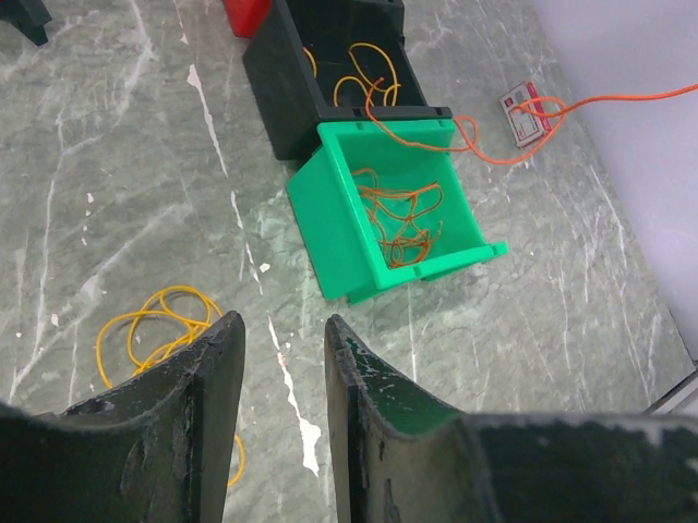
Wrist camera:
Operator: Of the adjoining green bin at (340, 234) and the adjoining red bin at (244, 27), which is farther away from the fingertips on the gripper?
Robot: the adjoining red bin
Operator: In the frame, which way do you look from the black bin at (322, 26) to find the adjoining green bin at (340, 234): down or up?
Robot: down
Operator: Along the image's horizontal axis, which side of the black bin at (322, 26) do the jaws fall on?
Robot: left
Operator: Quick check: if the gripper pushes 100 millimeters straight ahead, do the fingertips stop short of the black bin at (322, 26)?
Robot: yes
